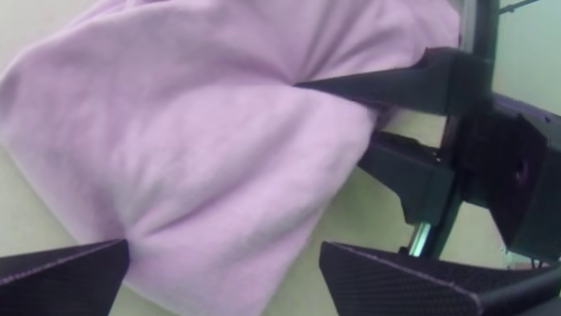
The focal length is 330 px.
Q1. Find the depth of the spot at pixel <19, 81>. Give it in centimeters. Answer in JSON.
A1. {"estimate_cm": 8.9}

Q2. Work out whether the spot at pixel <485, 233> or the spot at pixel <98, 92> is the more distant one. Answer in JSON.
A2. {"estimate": "spot at pixel <485, 233>"}

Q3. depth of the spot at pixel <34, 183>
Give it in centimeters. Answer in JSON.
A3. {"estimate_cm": 9.5}

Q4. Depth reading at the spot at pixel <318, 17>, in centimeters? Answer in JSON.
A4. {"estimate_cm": 15.1}

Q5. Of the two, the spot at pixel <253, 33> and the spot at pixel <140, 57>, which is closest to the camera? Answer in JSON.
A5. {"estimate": "spot at pixel <140, 57>"}

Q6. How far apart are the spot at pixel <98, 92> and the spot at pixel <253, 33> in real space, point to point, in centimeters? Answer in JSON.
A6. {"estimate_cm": 6.7}

